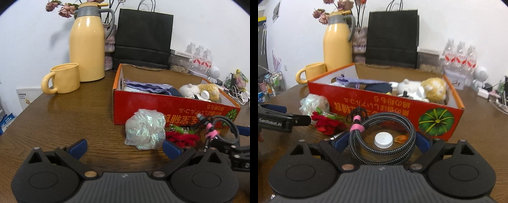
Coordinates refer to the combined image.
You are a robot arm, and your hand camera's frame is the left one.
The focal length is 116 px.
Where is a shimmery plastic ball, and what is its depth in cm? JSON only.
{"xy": [145, 129], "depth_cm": 15.1}
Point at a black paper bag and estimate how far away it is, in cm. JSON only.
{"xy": [143, 40], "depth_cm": 44.9}
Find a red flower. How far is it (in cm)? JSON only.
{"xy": [181, 138], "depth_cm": 15.1}
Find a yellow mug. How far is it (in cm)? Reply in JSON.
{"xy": [62, 78], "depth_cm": 29.1}
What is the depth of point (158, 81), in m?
0.392
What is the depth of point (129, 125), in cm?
16.3
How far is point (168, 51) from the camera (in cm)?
45.6
